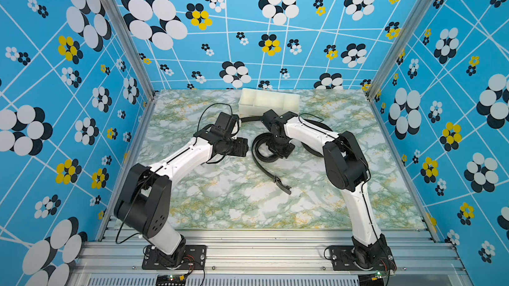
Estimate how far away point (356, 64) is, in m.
1.13
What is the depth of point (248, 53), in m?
1.09
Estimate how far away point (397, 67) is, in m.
1.05
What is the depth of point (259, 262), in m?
0.75
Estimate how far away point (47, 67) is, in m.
0.64
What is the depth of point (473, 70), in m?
0.70
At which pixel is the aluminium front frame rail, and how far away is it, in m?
(236, 261), 0.756 m
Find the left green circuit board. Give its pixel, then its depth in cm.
(162, 280), 73.2 cm
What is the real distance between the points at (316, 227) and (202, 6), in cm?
93.7
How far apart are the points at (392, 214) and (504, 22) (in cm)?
67.3
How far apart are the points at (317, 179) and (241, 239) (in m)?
0.37
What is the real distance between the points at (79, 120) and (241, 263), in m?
0.70
